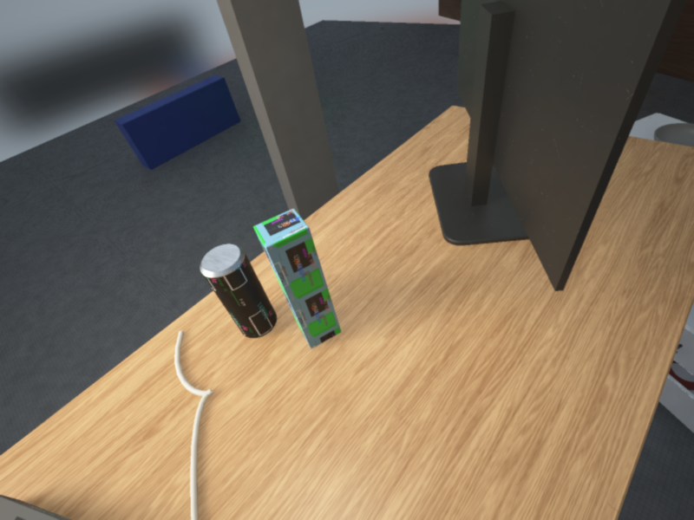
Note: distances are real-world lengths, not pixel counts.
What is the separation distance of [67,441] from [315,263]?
0.372m

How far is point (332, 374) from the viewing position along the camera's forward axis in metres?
0.431

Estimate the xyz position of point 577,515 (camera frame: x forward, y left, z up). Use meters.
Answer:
(0.305, -0.197, -0.218)

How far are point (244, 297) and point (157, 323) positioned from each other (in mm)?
1495

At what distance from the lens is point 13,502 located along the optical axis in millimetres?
350

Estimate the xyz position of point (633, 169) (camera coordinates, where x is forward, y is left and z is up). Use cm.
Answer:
(60.6, -48.7, 15.4)

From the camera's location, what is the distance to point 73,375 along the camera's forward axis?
5.081ft

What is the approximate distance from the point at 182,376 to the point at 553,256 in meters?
0.457

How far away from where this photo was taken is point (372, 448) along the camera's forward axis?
1.205ft

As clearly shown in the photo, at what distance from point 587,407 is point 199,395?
43.1cm

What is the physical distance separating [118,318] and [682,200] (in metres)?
2.059

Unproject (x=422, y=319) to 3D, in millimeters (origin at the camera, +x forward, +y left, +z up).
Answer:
(466, -98, -78)

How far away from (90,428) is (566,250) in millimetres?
568

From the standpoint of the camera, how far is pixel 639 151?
63.8 centimetres

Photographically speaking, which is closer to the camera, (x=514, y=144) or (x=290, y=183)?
(x=514, y=144)

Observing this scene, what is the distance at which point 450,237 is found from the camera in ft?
1.797

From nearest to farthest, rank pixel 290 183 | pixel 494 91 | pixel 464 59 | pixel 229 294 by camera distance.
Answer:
pixel 229 294, pixel 494 91, pixel 464 59, pixel 290 183

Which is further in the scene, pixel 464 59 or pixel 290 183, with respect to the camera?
pixel 290 183

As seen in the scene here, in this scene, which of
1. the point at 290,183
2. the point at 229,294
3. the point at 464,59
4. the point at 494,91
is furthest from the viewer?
the point at 290,183

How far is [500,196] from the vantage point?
59.7 centimetres

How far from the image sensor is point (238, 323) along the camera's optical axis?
462mm

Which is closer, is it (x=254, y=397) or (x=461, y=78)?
(x=254, y=397)

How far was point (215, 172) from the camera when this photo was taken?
2634 mm
